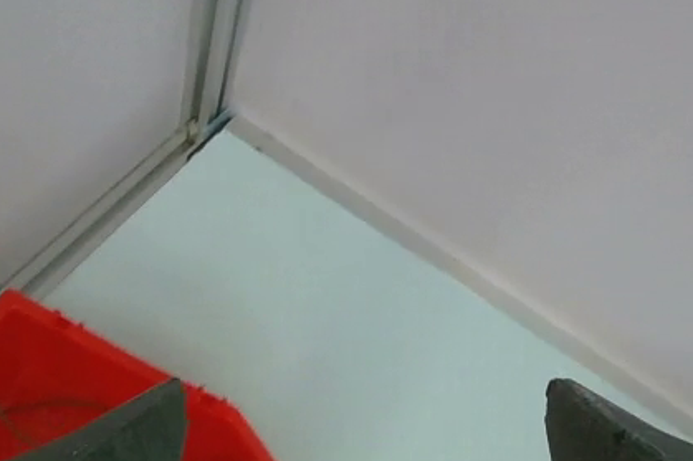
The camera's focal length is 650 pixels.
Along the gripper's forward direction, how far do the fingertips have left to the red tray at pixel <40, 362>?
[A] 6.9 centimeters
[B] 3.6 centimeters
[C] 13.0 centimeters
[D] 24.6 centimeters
C
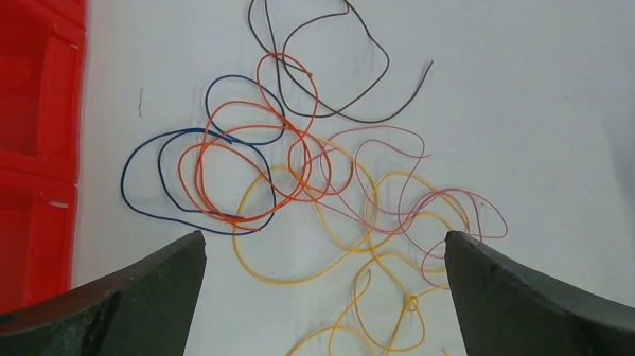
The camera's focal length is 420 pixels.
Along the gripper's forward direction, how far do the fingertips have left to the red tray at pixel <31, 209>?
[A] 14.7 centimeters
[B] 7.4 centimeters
B
